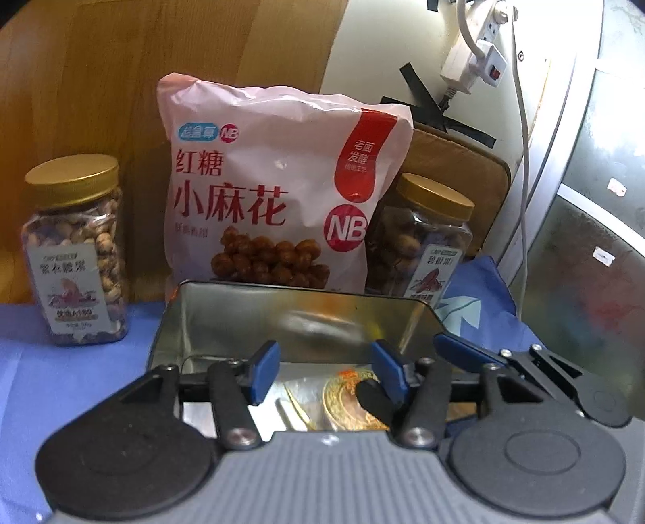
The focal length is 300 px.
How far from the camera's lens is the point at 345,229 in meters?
0.267

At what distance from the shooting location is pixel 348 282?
0.997 feet

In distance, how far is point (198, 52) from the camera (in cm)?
19.3

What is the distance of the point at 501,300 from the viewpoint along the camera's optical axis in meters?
0.448

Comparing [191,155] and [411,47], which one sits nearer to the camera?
[191,155]

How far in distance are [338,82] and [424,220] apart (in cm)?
17.4

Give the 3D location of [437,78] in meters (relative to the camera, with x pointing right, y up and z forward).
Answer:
(0.135, 0.249, 0.299)

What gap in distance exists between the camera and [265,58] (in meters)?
0.223

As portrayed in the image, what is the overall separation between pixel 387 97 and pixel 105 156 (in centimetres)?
30.2

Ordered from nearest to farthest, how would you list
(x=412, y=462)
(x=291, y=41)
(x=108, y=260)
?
(x=412, y=462)
(x=108, y=260)
(x=291, y=41)

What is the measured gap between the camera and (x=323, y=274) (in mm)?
279

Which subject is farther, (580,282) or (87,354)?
(580,282)

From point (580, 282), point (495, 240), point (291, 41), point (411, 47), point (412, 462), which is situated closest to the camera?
point (412, 462)

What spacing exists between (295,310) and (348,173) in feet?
0.432

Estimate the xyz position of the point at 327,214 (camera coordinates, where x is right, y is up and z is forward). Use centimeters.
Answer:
(-0.2, 5.4, 25.7)

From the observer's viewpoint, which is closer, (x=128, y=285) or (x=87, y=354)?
(x=87, y=354)

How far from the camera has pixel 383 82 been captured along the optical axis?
11.26 inches

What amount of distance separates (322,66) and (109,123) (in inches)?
8.50

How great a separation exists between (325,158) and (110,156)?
19.8cm

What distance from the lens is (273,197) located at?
0.234 meters

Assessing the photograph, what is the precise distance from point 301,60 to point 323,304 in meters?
0.236

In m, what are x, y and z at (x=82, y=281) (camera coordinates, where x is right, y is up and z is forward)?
(-0.196, -0.003, 0.178)

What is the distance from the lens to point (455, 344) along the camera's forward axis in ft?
0.555
